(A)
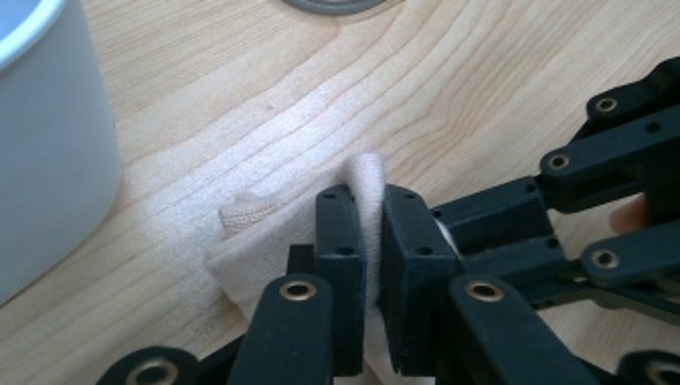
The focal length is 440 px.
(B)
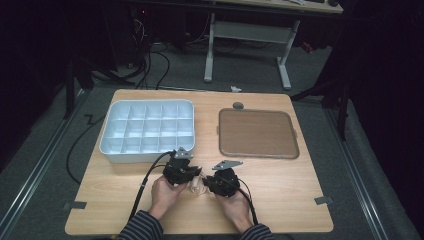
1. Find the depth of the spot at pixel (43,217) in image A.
3.9 inches
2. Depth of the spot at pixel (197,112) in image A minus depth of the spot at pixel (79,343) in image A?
1.7 inches
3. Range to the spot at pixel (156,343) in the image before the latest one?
4.7 inches
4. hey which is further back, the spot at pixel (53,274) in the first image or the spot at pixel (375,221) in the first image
the spot at pixel (53,274) in the first image
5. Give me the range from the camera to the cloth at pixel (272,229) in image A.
4.2 inches
